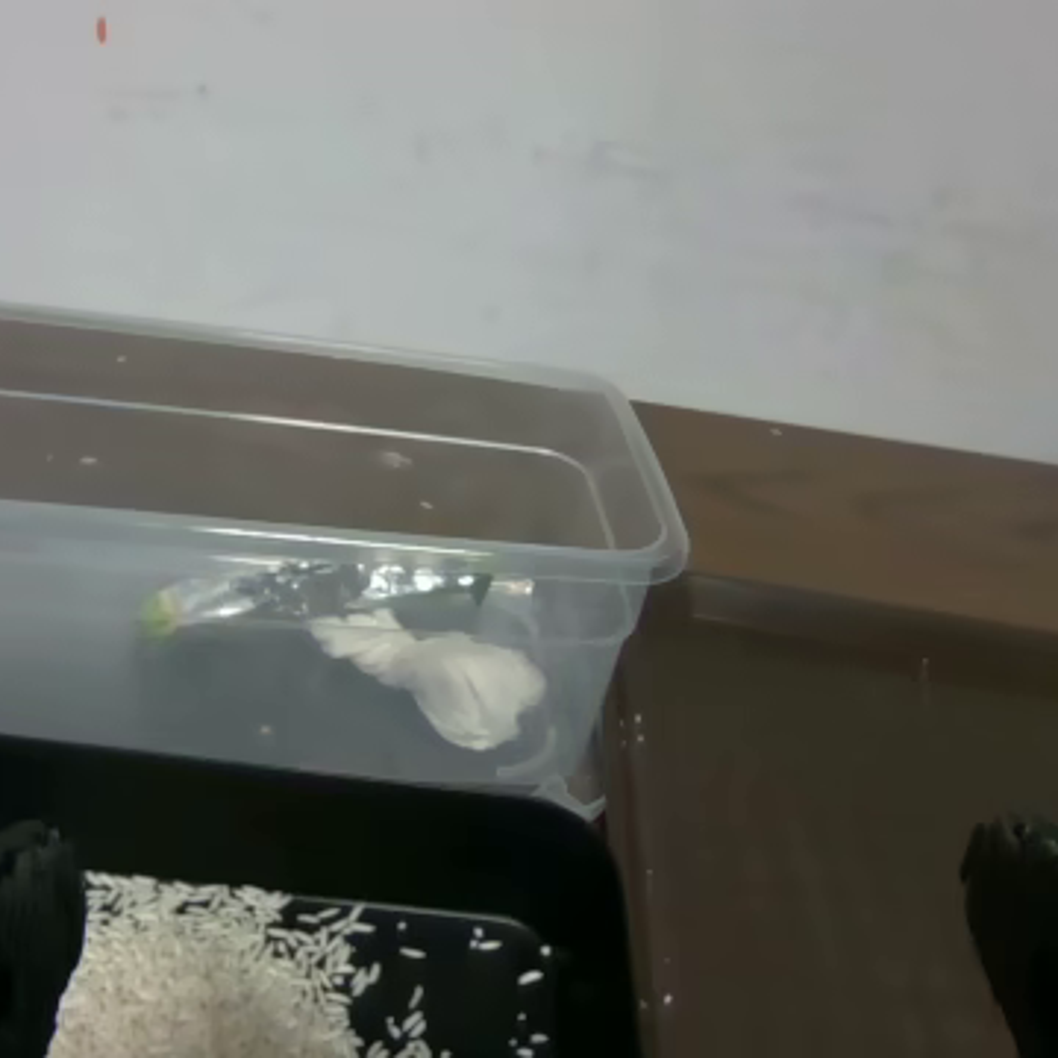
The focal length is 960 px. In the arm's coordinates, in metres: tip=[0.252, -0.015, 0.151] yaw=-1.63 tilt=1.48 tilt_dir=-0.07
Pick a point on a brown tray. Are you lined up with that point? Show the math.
Brown tray: pixel (836, 730)
Going straight down, the gripper lands: below the picture
Gap right in the picture ~ 0.156 m
Gap up in the picture ~ 0.217 m
Picture right, in the arm's axes = (cos(yaw), sin(yaw)) = (cos(-1.63), sin(-1.63)) = (-0.059, -0.998)
Picture up, in the arm's axes = (-sin(yaw), cos(yaw)) = (0.998, -0.059)
Move = gap right * picture right + gap up * picture up = 0.156 * (-0.059, -0.998) + 0.217 * (0.998, -0.059) = (0.207, -0.168) m
New position = tip + move = (0.252, -0.015) + (0.207, -0.168) = (0.459, -0.183) m
Length of the move = sqrt(0.207**2 + (-0.168)**2) = 0.267 m
Lined up (within 0.02 m)? 0.267 >= 0.02, so no
